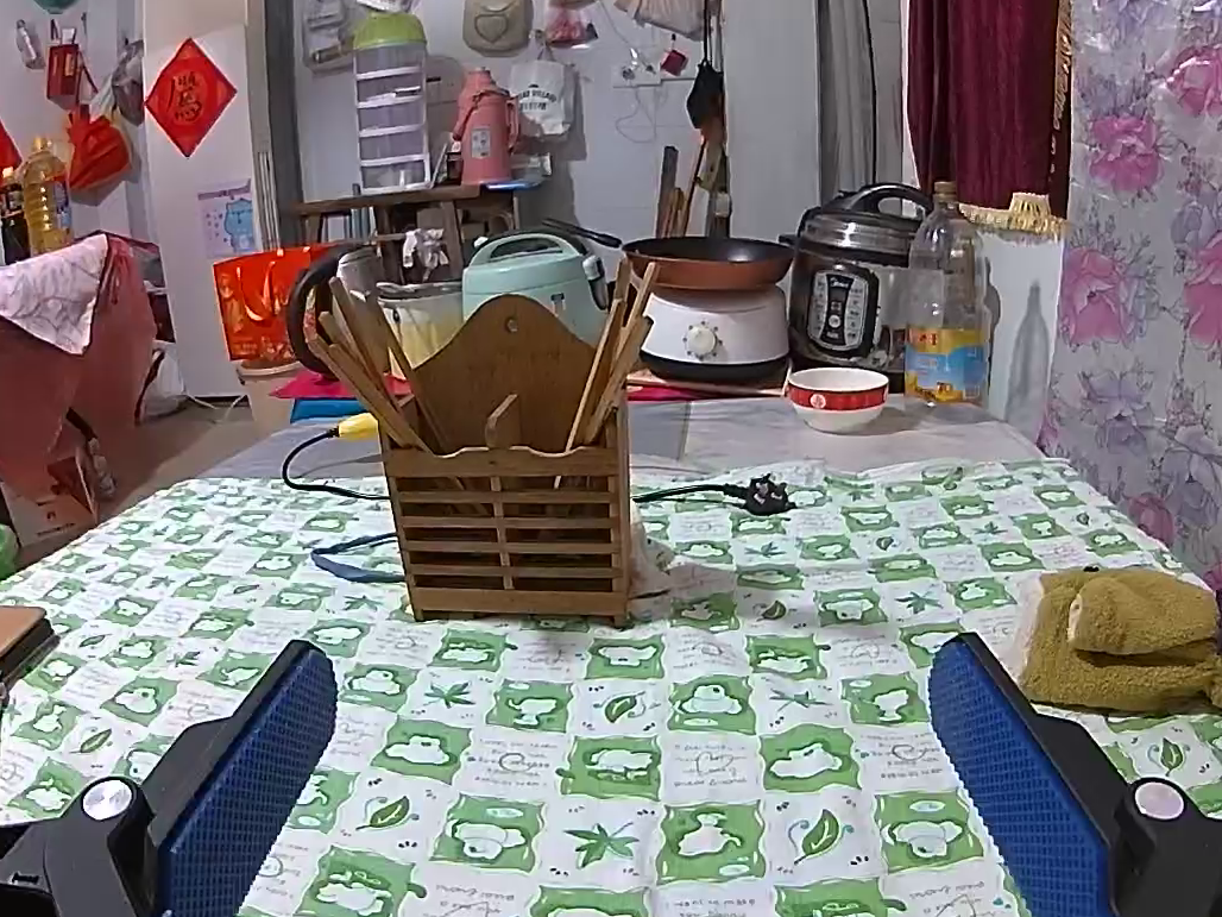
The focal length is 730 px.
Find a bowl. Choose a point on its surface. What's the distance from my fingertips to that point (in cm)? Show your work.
Where the fingertips would meet: pixel (640, 639), depth: about 12.9 cm
Bowl: pixel (833, 399), depth: about 79.9 cm
Ahead = object depth - fingertip depth = 79.9 - 12.9 = 67.0 cm
Right of the fingertips: about 22.2 cm
Down from the fingertips: about -7.9 cm
Distance = sqrt(ahead^2 + right^2 + down^2) = sqrt(67.0^2 + 22.2^2 + (-7.9)^2) = 71.0 cm
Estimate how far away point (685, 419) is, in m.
0.912
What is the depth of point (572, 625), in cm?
44.6
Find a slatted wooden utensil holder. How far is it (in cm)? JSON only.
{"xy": [503, 532], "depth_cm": 43.1}
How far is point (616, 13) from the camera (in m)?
2.228
